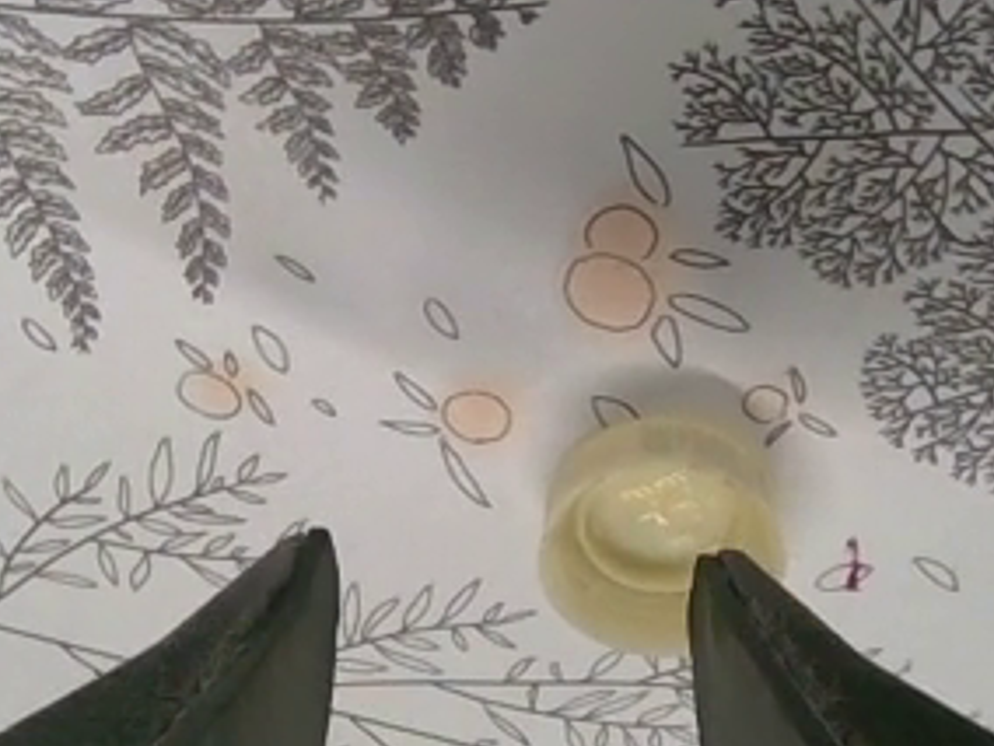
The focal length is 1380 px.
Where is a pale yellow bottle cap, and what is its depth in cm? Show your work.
Pixel: (656, 527)
Endpoints: (544, 534), (778, 534)
Size in pixels = 778 - 544 = 234 px
Physical size ≈ 3.0 cm
Depth = focal length * physical size / size in pixels = 1380 * 3.0 / 234 = 17.7 cm
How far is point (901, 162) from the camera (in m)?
0.152
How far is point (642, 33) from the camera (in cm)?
14.7
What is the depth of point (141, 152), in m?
0.158
